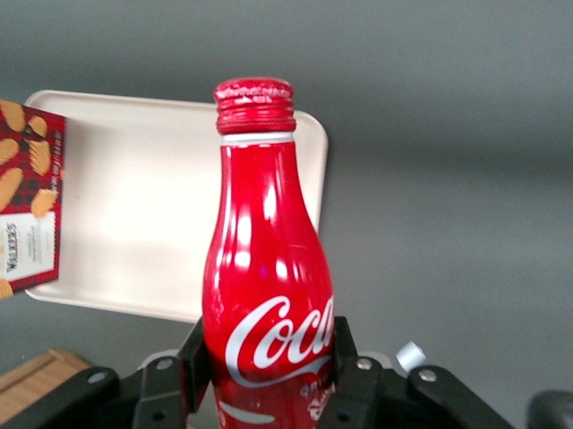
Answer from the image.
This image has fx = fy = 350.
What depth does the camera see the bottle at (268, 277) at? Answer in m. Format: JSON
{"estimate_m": 0.109}
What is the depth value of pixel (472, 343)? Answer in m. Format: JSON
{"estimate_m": 0.404}
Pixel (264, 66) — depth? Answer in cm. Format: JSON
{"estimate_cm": 42.1}
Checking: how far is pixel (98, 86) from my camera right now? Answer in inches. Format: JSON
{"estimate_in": 17.2}
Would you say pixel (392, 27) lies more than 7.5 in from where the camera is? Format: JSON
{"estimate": true}
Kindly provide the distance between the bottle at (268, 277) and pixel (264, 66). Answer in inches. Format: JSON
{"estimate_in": 14.6}
